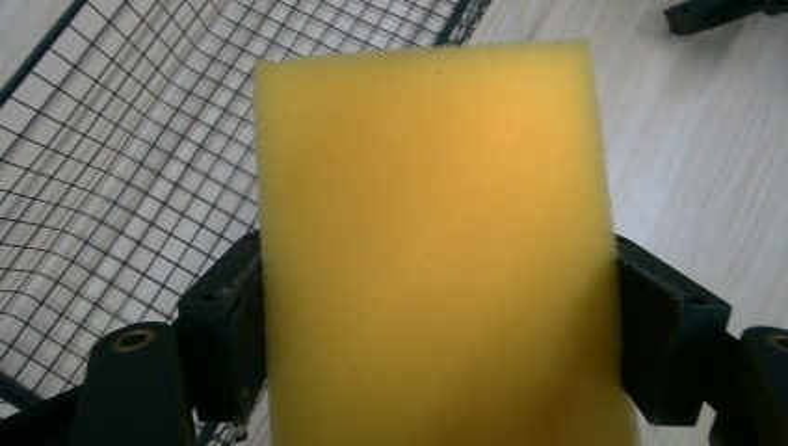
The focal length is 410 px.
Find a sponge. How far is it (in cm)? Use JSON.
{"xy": [441, 311], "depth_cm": 7.5}
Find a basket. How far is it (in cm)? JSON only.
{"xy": [129, 168], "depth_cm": 23.4}
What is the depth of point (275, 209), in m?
0.078
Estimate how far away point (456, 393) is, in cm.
7.5
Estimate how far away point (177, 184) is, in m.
0.233
